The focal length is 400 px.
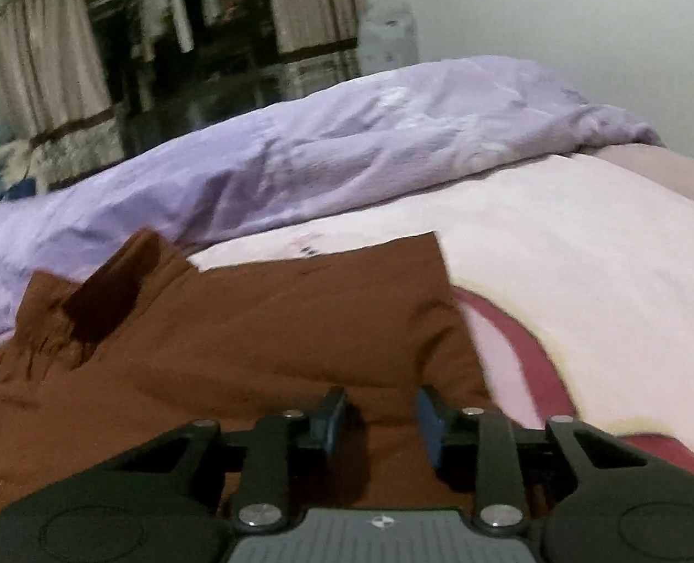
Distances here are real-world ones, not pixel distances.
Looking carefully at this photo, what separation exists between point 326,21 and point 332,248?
7.538ft

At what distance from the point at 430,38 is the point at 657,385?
216.8 cm

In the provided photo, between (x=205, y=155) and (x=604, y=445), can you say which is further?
(x=205, y=155)

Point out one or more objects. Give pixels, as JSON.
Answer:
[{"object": "dark red band", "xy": [534, 371]}]

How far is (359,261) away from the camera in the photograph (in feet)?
0.681

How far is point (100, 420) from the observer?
15.2cm

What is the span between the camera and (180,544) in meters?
0.046

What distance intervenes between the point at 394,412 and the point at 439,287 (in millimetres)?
63

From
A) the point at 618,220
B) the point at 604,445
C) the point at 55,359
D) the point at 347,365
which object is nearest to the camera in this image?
the point at 604,445

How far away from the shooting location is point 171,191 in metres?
0.410

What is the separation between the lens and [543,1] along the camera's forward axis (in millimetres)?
1050

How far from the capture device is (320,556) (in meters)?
0.047

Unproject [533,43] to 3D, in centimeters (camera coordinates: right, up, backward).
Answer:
(65.4, 88.0, -119.9)

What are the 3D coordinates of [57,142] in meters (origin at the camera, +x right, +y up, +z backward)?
(-1.602, 0.770, -1.743)

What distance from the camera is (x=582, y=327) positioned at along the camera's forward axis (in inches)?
7.44

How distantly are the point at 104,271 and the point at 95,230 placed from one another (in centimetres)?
19.2

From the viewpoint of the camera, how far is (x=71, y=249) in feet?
1.313
